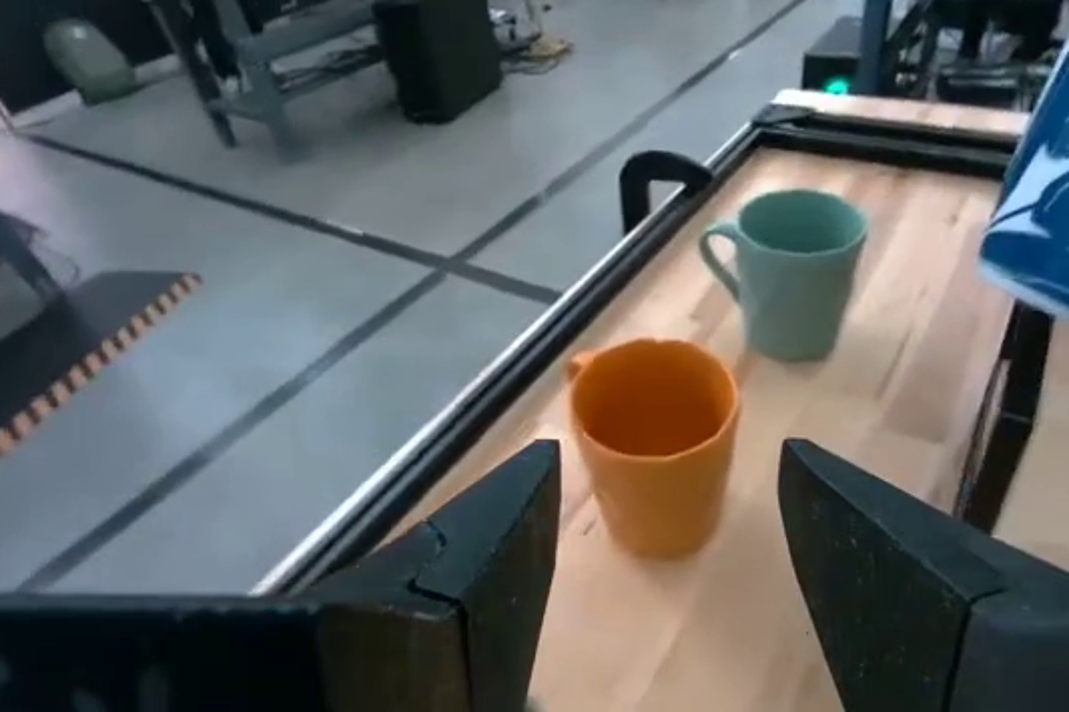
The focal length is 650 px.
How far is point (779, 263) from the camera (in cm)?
42.1
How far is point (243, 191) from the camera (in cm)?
301.8
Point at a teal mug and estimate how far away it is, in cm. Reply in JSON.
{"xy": [797, 271], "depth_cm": 42.1}
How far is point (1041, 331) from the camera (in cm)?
21.3
